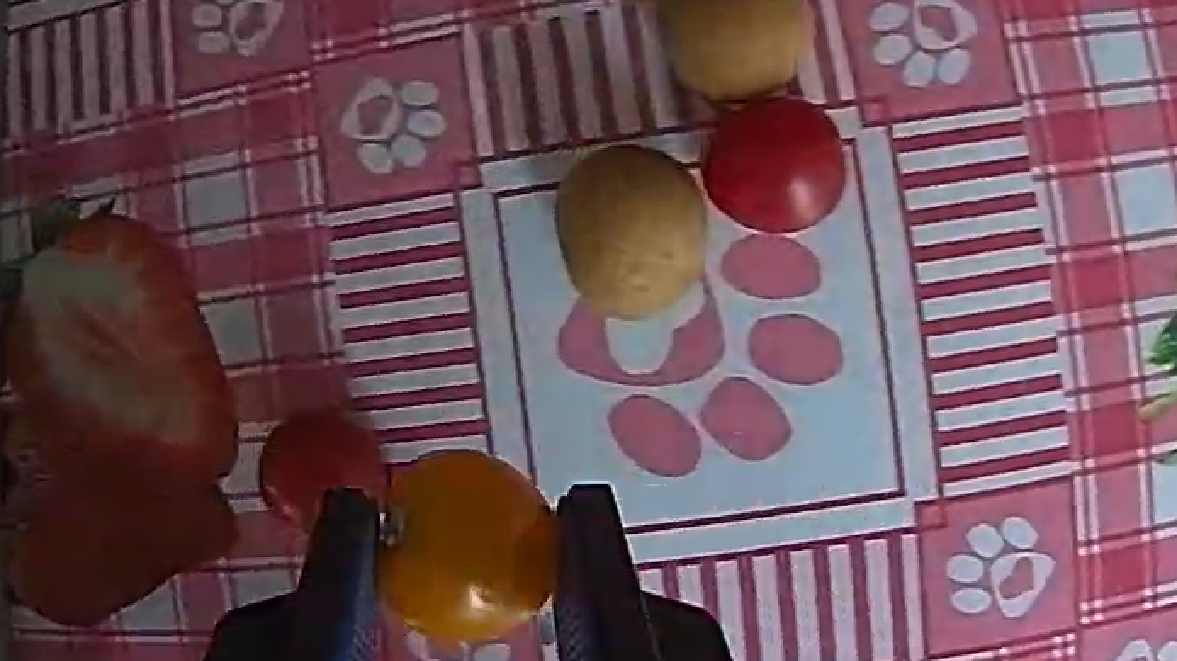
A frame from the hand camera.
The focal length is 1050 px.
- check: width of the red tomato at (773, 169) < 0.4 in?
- no
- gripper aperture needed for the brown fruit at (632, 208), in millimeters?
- 23 mm
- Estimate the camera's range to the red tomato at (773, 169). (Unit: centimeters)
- 15.7 cm
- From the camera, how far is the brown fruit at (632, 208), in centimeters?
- 15.8 cm
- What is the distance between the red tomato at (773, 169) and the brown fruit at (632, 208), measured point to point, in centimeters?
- 2.3 cm
